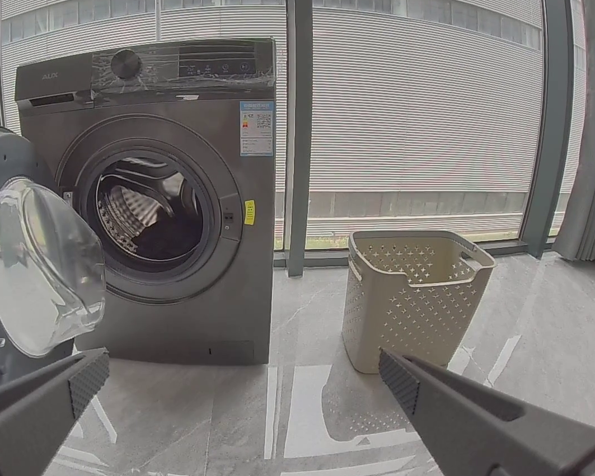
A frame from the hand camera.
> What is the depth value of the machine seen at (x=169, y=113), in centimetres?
49.4 centimeters
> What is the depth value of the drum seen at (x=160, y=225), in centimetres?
63.4 centimeters
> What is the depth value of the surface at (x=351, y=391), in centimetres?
76.2 centimeters
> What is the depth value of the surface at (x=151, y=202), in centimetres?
60.2 centimeters
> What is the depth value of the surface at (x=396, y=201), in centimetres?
139.3 centimeters
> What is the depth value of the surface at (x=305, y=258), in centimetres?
135.7 centimeters
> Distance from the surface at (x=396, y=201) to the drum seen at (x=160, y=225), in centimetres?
110.6 centimeters
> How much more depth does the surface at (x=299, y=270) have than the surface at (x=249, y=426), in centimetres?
66.3 centimeters
